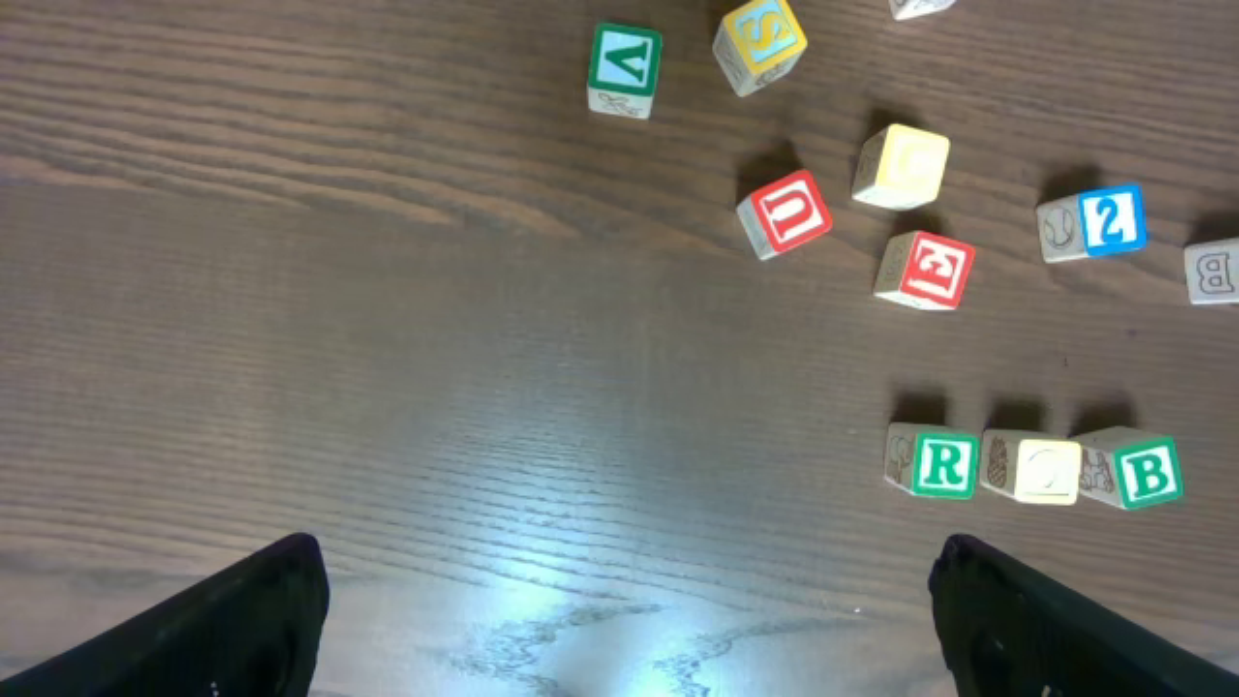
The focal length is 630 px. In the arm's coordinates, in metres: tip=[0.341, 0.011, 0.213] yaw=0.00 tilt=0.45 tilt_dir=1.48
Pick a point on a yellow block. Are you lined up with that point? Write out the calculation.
Yellow block: pixel (914, 148)
Going straight down, the gripper lands at: (602, 414)
Error right in the image ≈ 0.140 m
Error up in the image ≈ 0.124 m
Image right, in the arm's axes = (cos(yaw), sin(yaw)) = (cos(0.00), sin(0.00)) = (1.000, 0.000)
Image up, in the arm's axes = (-sin(yaw), cos(yaw)) = (0.000, 1.000)
Move = error right × image right + error up × image up = 0.140 × (1.000, 0.000) + 0.124 × (0.000, 1.000) = (0.140, 0.124) m
New position = tip + move = (0.341, 0.011) + (0.140, 0.124) = (0.481, 0.135) m
Distance to move = √(0.140² + 0.124²) = 0.187 m
Lined up (within 0.02 m)? 0.187 ≥ 0.02, so no
